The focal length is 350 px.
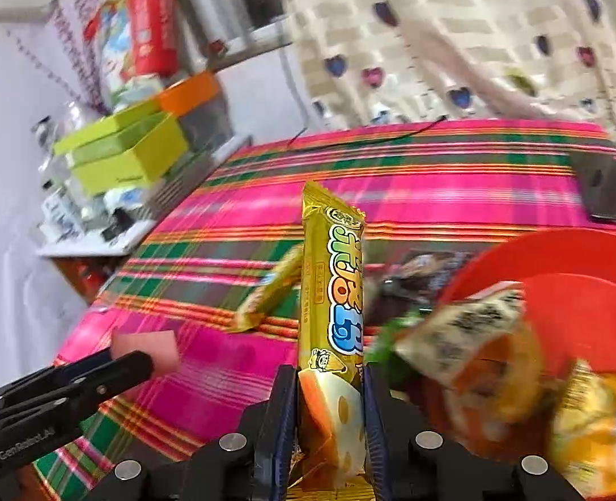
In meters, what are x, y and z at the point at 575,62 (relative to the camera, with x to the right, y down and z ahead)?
(0.510, -0.390, 0.457)

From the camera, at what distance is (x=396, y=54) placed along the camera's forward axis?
63.0cm

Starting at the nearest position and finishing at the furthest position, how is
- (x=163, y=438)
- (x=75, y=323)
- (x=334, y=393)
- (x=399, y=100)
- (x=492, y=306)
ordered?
1. (x=334, y=393)
2. (x=492, y=306)
3. (x=163, y=438)
4. (x=399, y=100)
5. (x=75, y=323)

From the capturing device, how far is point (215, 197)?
1.990 ft

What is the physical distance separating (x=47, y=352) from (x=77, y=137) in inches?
32.79

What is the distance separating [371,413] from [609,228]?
13.47 inches

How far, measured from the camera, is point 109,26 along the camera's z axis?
662mm

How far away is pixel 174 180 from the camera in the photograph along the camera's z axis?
70.6cm

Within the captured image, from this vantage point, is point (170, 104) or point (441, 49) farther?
point (170, 104)

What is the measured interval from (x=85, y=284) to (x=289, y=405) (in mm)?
1276

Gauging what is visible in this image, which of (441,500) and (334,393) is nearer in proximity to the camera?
(441,500)

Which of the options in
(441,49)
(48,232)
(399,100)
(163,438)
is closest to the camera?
(163,438)

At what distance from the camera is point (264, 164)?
2.140 feet

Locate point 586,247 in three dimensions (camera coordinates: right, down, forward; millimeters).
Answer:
(215, -8, 208)

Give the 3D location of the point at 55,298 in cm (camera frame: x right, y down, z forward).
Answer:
(-94.9, 15.4, 104.7)

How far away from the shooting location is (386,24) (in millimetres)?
596

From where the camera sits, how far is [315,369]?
110 mm

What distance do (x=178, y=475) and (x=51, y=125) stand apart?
1.322m

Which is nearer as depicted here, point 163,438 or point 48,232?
point 163,438

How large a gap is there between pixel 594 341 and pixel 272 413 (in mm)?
238

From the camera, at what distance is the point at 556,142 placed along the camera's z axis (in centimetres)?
41.7

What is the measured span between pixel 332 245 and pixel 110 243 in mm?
681

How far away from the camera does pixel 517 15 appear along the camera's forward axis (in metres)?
0.438
